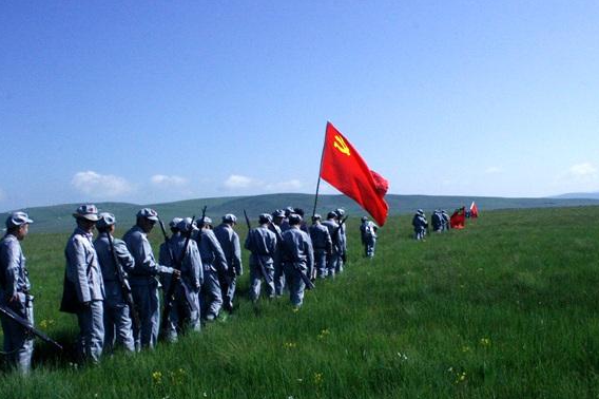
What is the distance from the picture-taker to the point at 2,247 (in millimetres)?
6533

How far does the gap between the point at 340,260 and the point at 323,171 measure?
7347 millimetres

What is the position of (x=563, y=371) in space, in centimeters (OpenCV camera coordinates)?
(283, 184, 516)

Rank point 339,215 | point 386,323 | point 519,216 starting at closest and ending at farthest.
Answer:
point 386,323
point 339,215
point 519,216

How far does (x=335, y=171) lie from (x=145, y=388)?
275 inches

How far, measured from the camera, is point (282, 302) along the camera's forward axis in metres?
10.7

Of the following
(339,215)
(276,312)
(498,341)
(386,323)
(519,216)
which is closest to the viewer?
(498,341)

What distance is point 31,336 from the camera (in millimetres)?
6595

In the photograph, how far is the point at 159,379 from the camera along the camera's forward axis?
214 inches

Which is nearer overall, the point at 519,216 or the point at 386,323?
the point at 386,323

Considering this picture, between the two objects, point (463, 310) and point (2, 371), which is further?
point (463, 310)

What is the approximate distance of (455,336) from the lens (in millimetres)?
6644

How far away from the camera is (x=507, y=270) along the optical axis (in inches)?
541

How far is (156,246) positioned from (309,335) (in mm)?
29343

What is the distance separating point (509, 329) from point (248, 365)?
3.74 meters

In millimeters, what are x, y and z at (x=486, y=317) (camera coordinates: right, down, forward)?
(2950, 1860, 7642)

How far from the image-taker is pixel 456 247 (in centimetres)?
2308

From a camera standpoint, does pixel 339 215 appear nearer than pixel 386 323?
No

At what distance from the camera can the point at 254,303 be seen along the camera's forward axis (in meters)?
10.8

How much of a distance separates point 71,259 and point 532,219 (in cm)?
6022

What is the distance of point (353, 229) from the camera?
2097 inches

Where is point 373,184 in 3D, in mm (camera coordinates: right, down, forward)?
(1737, -340, 11500)

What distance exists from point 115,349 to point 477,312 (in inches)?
228
